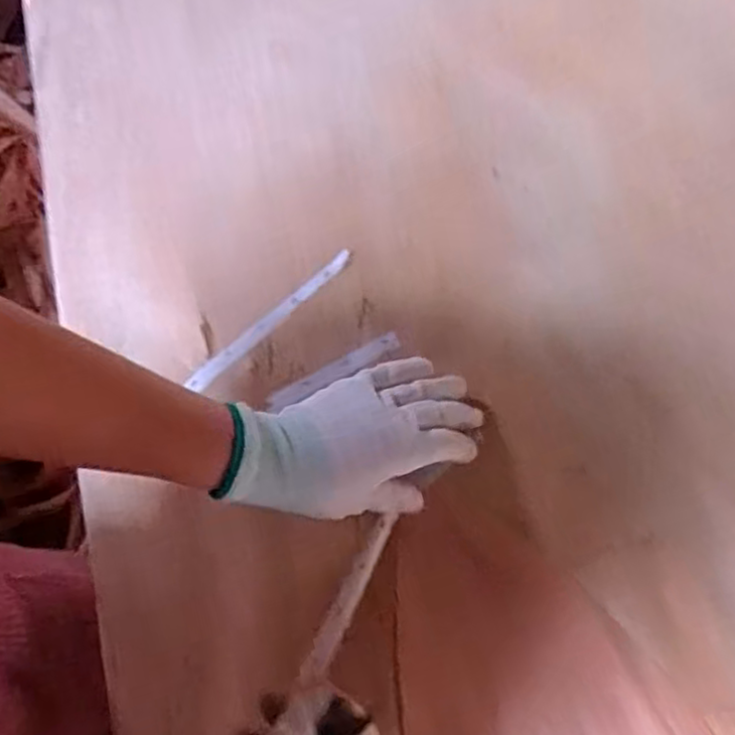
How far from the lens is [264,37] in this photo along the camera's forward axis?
0.644 m

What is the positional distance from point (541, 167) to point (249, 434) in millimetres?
350

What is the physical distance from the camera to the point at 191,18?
2.116 feet

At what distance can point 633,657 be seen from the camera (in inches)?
18.48

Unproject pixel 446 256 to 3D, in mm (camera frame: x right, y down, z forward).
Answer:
(64, -90, 570)

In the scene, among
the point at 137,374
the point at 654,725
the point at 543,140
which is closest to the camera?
the point at 137,374

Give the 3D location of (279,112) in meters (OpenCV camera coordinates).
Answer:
(-0.078, -0.227, 0.625)

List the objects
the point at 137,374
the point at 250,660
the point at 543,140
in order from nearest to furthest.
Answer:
1. the point at 137,374
2. the point at 250,660
3. the point at 543,140

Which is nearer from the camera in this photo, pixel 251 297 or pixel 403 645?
pixel 403 645

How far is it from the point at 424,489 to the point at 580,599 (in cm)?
12.9

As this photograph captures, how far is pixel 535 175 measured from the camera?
0.586 metres

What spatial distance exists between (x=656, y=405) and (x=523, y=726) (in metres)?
0.247

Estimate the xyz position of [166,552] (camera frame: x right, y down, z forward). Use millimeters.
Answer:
(-146, 134, 511)

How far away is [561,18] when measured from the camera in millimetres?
625

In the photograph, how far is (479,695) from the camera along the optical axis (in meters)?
0.462

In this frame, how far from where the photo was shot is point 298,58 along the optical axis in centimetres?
64.3

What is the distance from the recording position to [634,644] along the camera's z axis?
472 mm

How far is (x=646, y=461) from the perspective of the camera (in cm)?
51.3

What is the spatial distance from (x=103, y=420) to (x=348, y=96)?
0.390 metres

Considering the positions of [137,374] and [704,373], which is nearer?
[137,374]

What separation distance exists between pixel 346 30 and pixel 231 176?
18.2 cm

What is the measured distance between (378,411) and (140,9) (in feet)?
1.504

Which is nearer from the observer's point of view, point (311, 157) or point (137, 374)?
point (137, 374)
